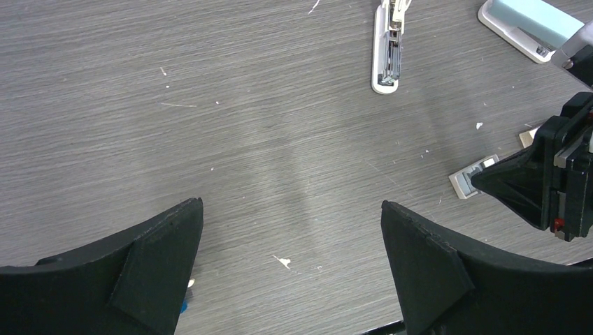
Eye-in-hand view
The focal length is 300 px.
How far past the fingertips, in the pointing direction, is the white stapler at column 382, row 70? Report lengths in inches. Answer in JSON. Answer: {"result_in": 8.7}
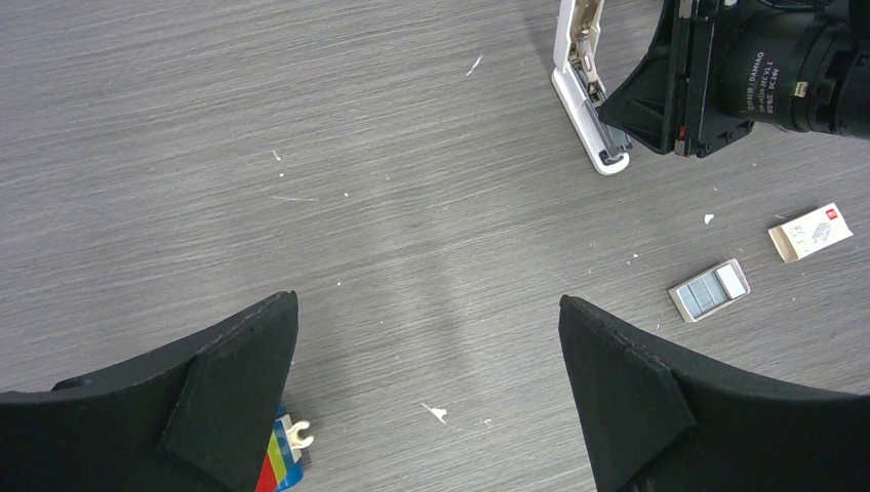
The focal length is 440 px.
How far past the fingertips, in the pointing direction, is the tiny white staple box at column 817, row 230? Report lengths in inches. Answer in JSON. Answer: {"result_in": 6.4}
